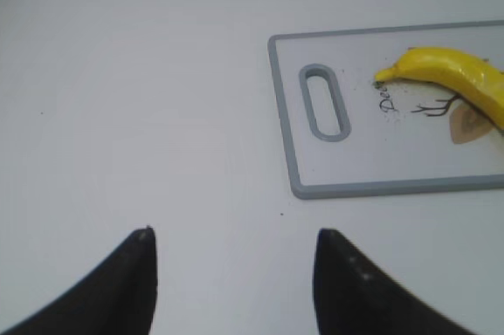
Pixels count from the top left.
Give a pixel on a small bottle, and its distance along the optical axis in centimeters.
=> Not found
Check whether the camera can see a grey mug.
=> No
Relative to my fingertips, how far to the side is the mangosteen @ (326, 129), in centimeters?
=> Not in frame
